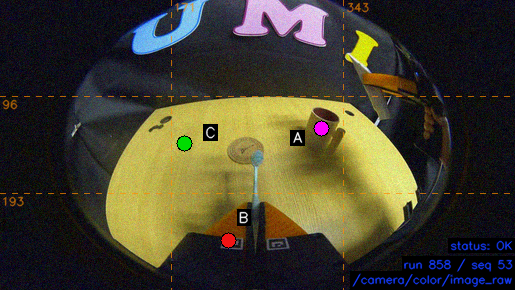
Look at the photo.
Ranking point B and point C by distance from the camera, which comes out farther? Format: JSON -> {"answer": "point C"}
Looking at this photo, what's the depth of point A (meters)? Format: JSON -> {"answer_m": 0.275}
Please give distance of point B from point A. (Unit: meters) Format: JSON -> {"answer_m": 0.297}
